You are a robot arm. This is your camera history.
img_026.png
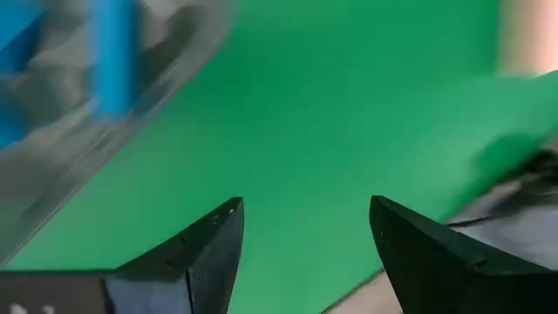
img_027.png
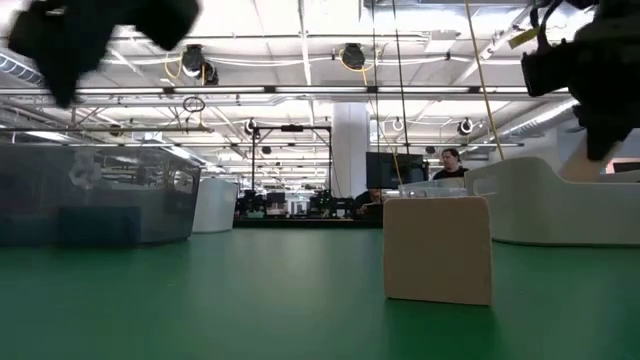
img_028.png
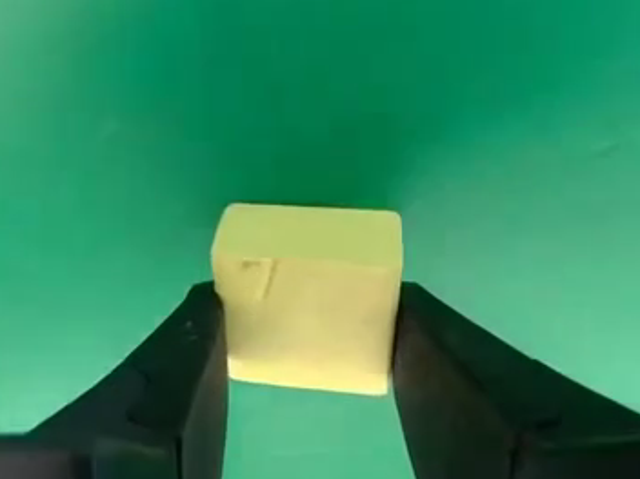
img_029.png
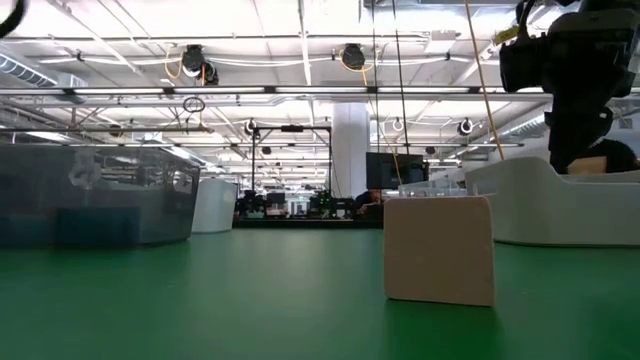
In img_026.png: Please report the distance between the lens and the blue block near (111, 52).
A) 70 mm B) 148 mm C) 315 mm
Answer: B) 148 mm
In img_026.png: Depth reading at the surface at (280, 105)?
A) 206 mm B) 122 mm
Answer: A) 206 mm
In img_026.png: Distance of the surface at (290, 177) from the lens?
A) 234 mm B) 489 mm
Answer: A) 234 mm
